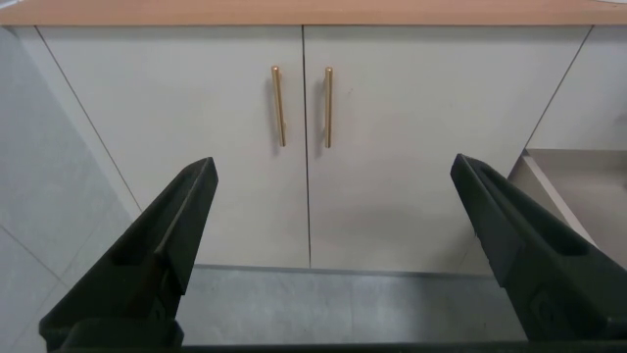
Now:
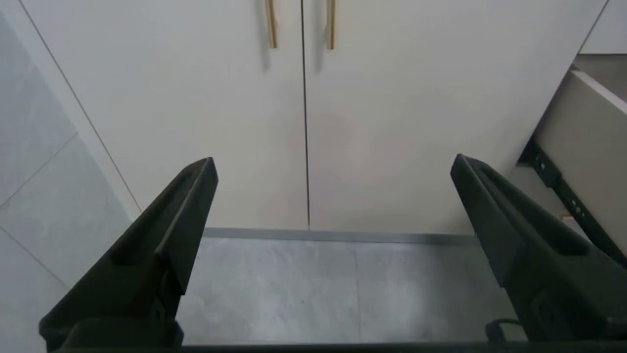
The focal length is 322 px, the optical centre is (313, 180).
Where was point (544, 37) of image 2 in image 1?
[497, 140]
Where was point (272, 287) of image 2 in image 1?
[278, 317]
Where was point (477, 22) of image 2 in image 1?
[444, 129]
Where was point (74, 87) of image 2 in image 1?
[119, 167]
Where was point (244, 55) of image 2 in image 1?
[259, 148]
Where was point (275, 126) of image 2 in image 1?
[283, 196]
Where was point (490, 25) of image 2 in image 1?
[454, 132]
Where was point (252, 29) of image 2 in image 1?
[266, 132]
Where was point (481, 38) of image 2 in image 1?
[448, 140]
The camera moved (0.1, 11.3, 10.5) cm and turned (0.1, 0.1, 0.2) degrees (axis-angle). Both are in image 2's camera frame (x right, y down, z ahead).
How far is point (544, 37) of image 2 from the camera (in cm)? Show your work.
Same point in image 1: (497, 140)
Lens distortion: small
Corrected for the turn = (497, 140) rotated by (-0.1, -0.1, -0.2) degrees = (496, 140)
Parallax in y = 140 - 37 = 103 px
Pixels from centre = 140 - 180 = -40 px
Depth = (focal length × move down - pixels from centre × move ahead) / parallax = (322 × 11.3 - (-40) × 10.5) / 103 = (3638.6 - (-420)) / 103 = 4058.6 / 103 = 39.4 cm
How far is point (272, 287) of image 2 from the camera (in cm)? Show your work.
Same point in image 1: (278, 317)
Lens distortion: small
Corrected for the turn = (278, 317) rotated by (-0.1, -0.1, -0.2) degrees = (278, 318)
Parallax in y = 318 - 287 = 31 px
Pixels from centre = 318 - 180 = 138 px
Depth = (focal length × move down - pixels from centre × move ahead) / parallax = (322 × 11.3 - 138 × 10.5) / 31 = (3638.6 - 1449) / 31 = 2189.6 / 31 = 70.6 cm
